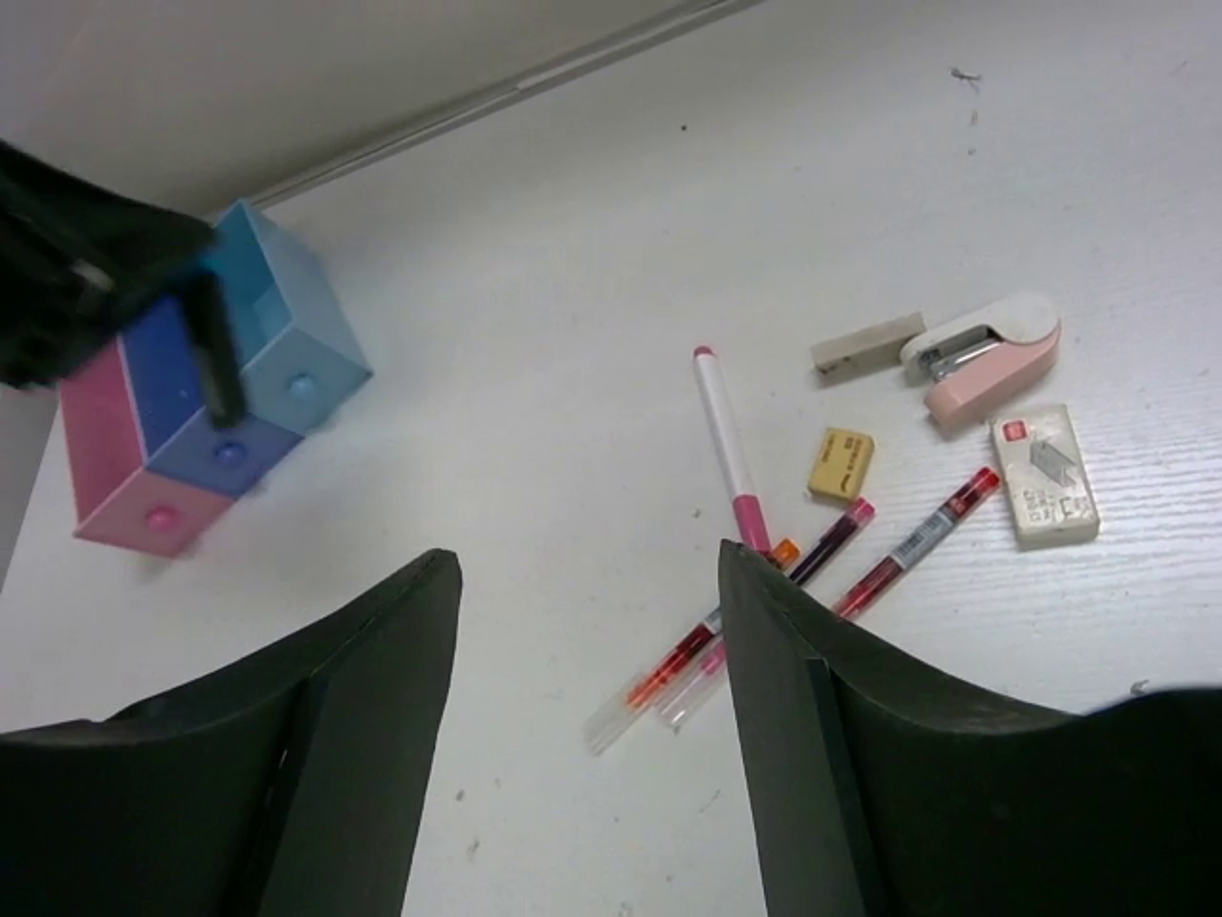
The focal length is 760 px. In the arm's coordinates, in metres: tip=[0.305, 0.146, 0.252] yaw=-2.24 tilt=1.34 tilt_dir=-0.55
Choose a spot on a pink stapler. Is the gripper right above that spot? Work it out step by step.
Pink stapler: pixel (990, 352)
Where the gripper would land: (839, 701)
Gap right in the picture: about 0.091 m
Gap up in the picture: about 0.137 m
Picture right, in the arm's axes = (cos(yaw), sin(yaw)) = (cos(-2.24), sin(-2.24)) = (-0.620, -0.784)
Picture up, in the arm's axes = (-sin(yaw), cos(yaw)) = (0.784, -0.620)
Move = gap right * picture right + gap up * picture up = 0.091 * (-0.620, -0.784) + 0.137 * (0.784, -0.620) = (0.051, -0.156) m
New position = tip + move = (0.305, 0.146) + (0.051, -0.156) = (0.356, -0.010) m
Distance to move = sqrt(0.051^2 + (-0.156)^2) = 0.164 m
Lined up (within 0.02 m)? 0.164 >= 0.02, so no
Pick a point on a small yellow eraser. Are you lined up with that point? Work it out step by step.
Small yellow eraser: pixel (846, 449)
Where the gripper would land: (839, 701)
Gap right in the picture: about 0.023 m
Gap up in the picture: about 0.111 m
Picture right, in the arm's axes = (cos(yaw), sin(yaw)) = (cos(-2.24), sin(-2.24)) = (-0.620, -0.784)
Picture up, in the arm's axes = (-sin(yaw), cos(yaw)) = (0.784, -0.620)
Move = gap right * picture right + gap up * picture up = 0.023 * (-0.620, -0.784) + 0.111 * (0.784, -0.620) = (0.073, -0.087) m
New position = tip + move = (0.305, 0.146) + (0.073, -0.087) = (0.378, 0.059) m
Distance to move = sqrt(0.073^2 + (-0.087)^2) = 0.114 m
Lined up (within 0.02 m)? 0.114 >= 0.02, so no
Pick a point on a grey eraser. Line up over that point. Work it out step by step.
Grey eraser: pixel (871, 348)
Where the gripper would land: (839, 701)
Gap right in the picture: about 0.043 m
Gap up in the picture: about 0.157 m
Picture right, in the arm's axes = (cos(yaw), sin(yaw)) = (cos(-2.24), sin(-2.24)) = (-0.620, -0.784)
Picture up, in the arm's axes = (-sin(yaw), cos(yaw)) = (0.784, -0.620)
Move = gap right * picture right + gap up * picture up = 0.043 * (-0.620, -0.784) + 0.157 * (0.784, -0.620) = (0.096, -0.131) m
New position = tip + move = (0.305, 0.146) + (0.096, -0.131) = (0.401, 0.015) m
Distance to move = sqrt(0.096^2 + (-0.131)^2) = 0.162 m
Lined up before moving (within 0.02 m)? 0.162 >= 0.02, so no
